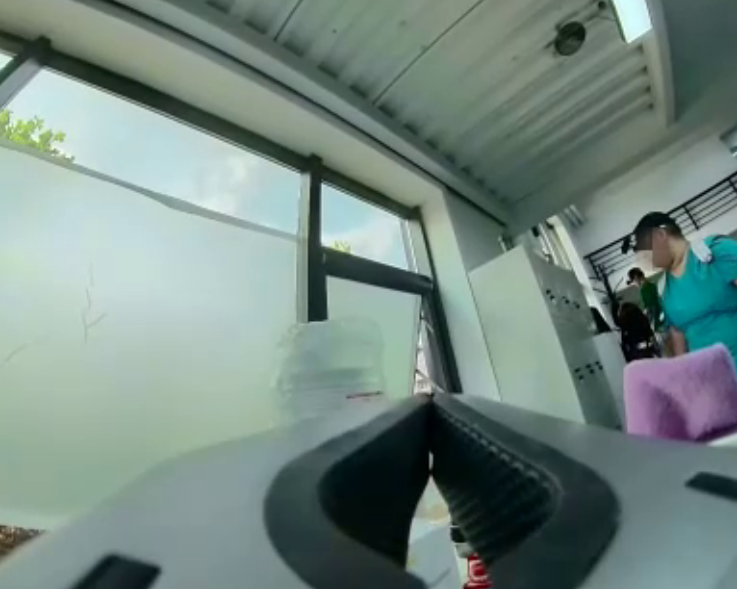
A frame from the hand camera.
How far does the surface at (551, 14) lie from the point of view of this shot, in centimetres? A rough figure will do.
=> 95 centimetres
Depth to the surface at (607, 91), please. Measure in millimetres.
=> 1363 millimetres
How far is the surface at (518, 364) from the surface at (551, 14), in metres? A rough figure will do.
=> 2.01 metres
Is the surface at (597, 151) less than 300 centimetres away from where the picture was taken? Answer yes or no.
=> yes
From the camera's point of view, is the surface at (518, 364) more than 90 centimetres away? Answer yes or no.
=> yes
